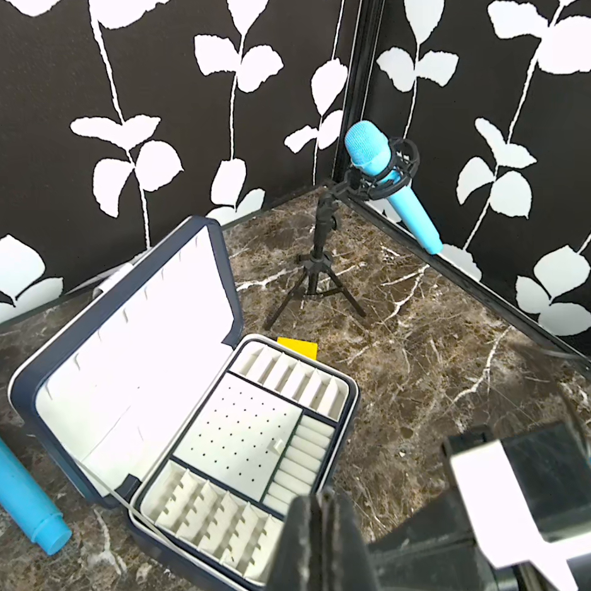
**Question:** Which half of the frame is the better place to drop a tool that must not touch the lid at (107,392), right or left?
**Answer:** right

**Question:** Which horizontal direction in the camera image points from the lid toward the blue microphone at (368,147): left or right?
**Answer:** right

